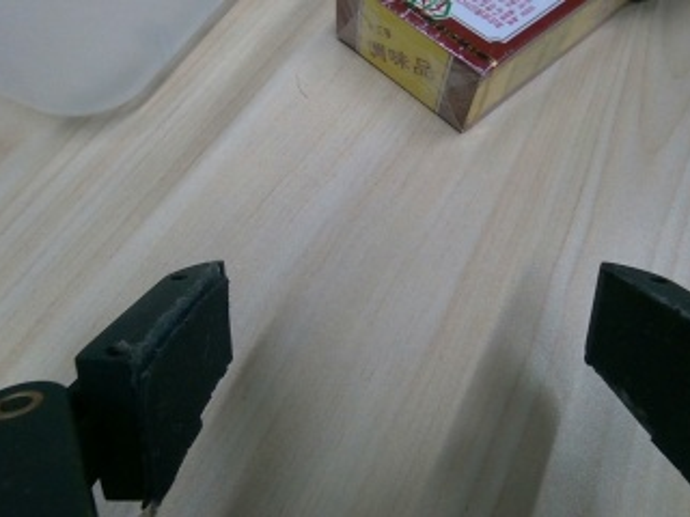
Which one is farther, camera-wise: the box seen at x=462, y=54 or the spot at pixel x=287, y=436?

The box seen at x=462, y=54, it's more distant.

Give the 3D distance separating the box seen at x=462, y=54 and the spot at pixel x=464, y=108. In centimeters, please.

My estimate is 1.6 cm.

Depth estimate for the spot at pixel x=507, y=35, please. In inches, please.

I'd estimate 5.2 in.

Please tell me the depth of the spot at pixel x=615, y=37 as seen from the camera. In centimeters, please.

16.8 cm or so.

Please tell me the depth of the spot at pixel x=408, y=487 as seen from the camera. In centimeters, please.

Around 10.3 cm.

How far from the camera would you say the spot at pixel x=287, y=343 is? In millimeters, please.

Maybe 117 mm.

